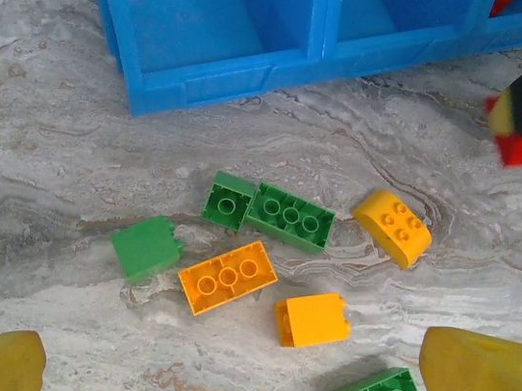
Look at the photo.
[request] From the camera's view, which of the two is not the rightmost: the small green brick @ (148, 249) or the plain orange block @ (310, 319)?
[reply] the small green brick
[request] Reading this photo left to right like a line of text, which comes first, the plain orange block @ (310, 319) or the small green brick @ (148, 249)?
[reply] the small green brick
